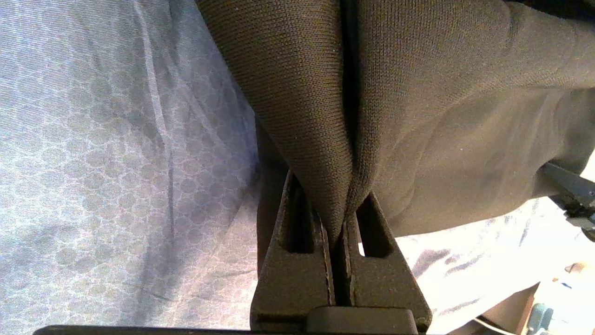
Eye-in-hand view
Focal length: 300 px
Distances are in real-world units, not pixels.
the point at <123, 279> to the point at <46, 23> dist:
11.6 cm
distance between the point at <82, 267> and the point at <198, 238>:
5.3 cm
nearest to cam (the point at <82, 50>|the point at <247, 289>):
the point at <82, 50>
